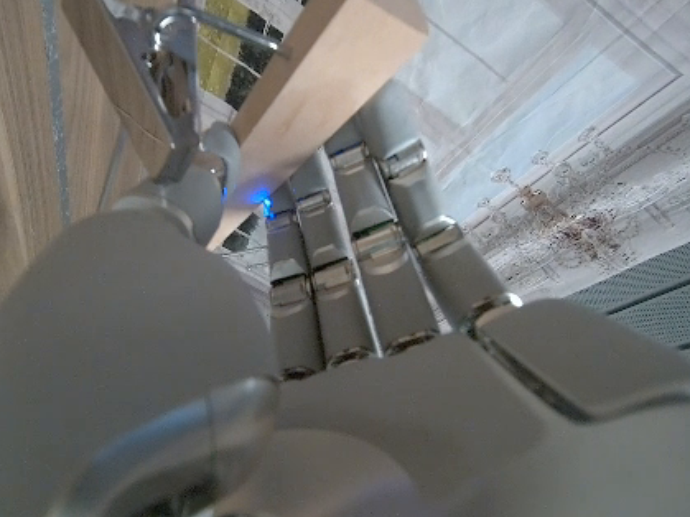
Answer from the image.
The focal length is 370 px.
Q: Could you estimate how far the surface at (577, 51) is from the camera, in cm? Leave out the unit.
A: 50.4
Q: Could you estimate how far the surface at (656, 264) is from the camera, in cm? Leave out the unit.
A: 142.8
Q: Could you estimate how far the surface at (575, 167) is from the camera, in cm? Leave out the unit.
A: 60.8
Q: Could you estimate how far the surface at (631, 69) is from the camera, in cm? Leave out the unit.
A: 51.0
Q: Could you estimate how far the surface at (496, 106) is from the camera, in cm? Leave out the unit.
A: 56.1
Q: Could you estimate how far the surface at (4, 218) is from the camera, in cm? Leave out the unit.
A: 37.1
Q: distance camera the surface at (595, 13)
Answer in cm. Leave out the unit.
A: 47.5
